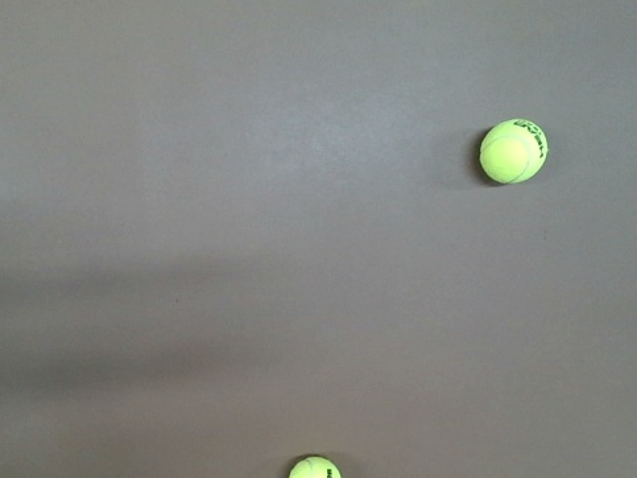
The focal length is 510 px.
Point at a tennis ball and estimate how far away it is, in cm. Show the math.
Pixel: (512, 152)
Edge pixels: (491, 129), (534, 172)
Size in the image = √((534 - 491)² + (172 - 129)²) = 61 px
Physical size ≈ 6.3 cm
Depth = focal length × physical size / size in the image = 510 × 6.3 / 61 = 52.7 cm
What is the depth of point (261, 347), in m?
0.626
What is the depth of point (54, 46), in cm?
54.1
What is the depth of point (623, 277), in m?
0.609
